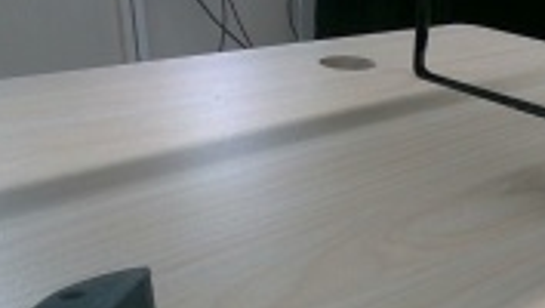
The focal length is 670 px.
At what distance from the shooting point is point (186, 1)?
183.1 centimetres

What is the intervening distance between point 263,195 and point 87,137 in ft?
0.420

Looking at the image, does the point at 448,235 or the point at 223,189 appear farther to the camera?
the point at 223,189

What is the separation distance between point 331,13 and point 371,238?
1.440 meters

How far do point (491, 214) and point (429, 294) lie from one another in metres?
0.082

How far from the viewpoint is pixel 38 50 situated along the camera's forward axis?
66.72 inches

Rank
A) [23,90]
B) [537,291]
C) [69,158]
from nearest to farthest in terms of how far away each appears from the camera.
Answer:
[537,291]
[69,158]
[23,90]

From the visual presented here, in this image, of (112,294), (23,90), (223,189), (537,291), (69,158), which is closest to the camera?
(112,294)

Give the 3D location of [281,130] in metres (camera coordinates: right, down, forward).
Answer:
(0.008, -0.013, 0.420)

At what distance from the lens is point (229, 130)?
0.420 metres

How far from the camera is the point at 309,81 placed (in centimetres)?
52.6

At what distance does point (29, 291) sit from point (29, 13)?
1508mm

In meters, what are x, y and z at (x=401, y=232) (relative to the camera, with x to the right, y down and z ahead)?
(0.058, 0.035, 0.293)

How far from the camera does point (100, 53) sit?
176.9 centimetres

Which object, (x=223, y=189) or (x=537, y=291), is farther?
(x=223, y=189)

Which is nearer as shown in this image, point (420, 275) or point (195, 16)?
point (420, 275)

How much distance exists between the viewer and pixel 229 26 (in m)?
1.922

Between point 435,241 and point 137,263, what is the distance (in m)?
0.123

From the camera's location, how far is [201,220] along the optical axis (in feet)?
1.011

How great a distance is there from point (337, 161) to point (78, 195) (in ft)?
0.427

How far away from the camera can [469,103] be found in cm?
47.9

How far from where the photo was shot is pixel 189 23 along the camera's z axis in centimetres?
184.9

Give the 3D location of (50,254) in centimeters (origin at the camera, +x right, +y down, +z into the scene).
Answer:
(-8.5, 4.0, 28.4)
